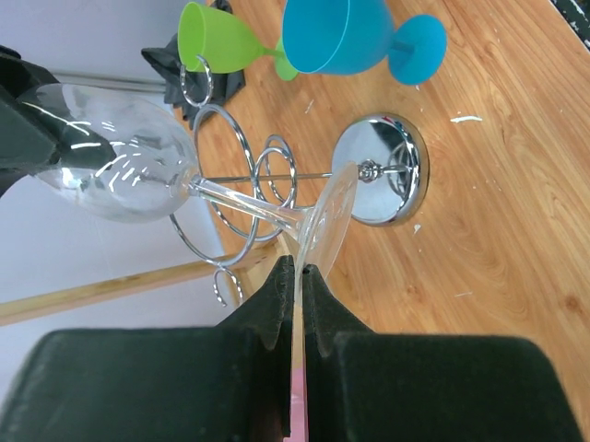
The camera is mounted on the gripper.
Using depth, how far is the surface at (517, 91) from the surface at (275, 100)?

Approximately 15.1 inches

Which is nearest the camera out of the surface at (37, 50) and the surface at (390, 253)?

The surface at (390, 253)

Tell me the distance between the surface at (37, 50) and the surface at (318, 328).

Approximately 37.8 inches

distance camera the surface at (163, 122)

Approximately 7.4 inches

